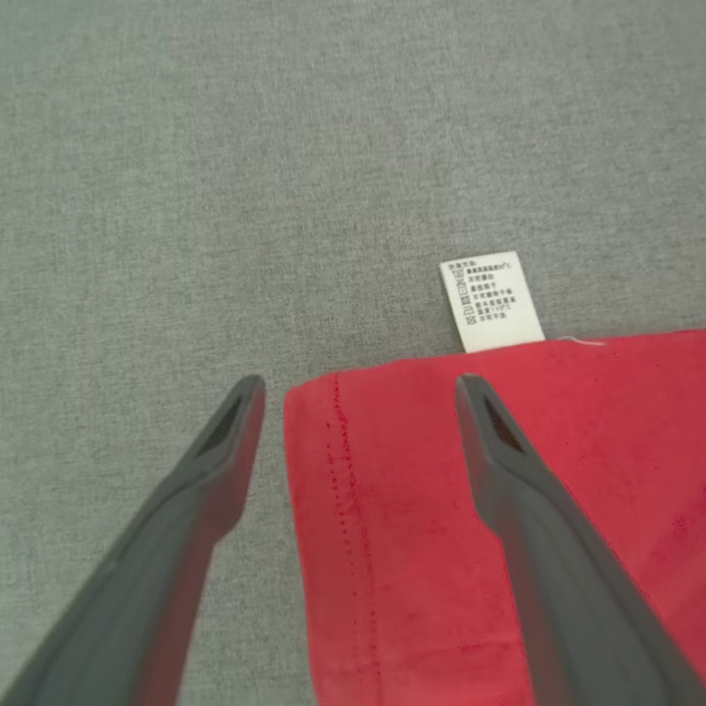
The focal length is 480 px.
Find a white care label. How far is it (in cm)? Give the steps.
Pixel: (491, 303)
Opposite edges: (478, 256), (504, 346)
Apparent span = √((504 − 478)² + (346 − 256)²) = 94 px
Actual span ≈ 2.7 cm
Depth = focal length × actual span ÷ apparent span = 480 × 2.7 ÷ 94 = 13.8 cm
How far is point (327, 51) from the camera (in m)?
0.160
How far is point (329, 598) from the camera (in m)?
0.126
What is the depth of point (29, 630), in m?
0.144
